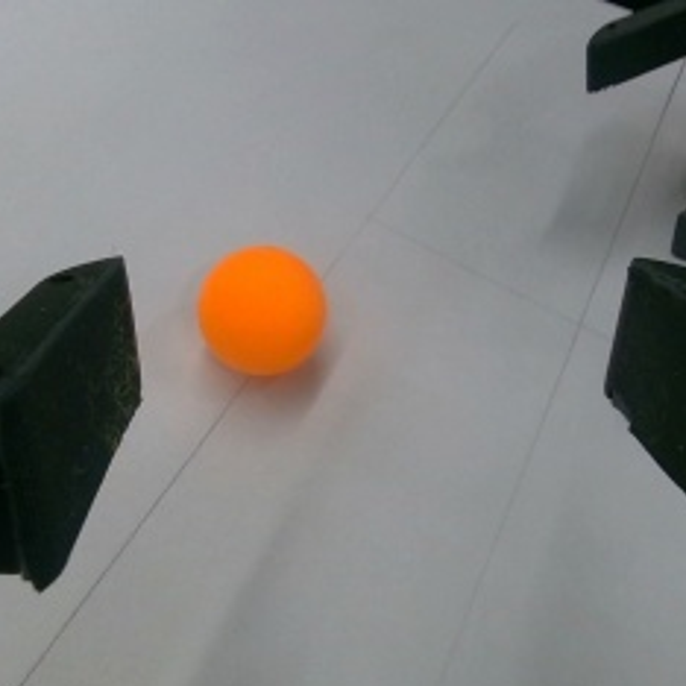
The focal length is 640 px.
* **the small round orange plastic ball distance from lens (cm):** 18.2
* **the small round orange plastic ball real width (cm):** 3.6
